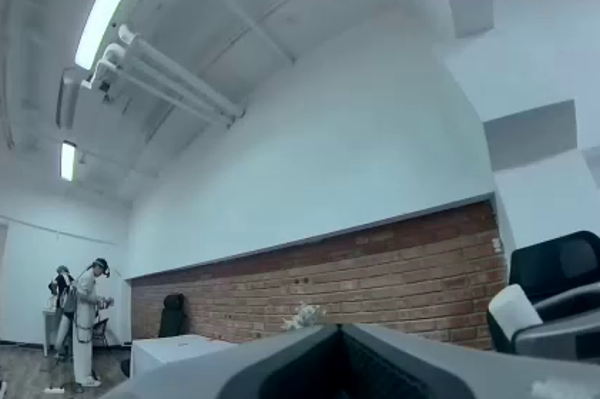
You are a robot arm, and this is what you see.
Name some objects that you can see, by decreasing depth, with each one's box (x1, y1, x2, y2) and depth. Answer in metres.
- black chair: [120, 294, 188, 378], 1.779 m
- white table: [131, 335, 231, 378], 1.033 m
- white flower: [282, 304, 322, 331], 0.974 m

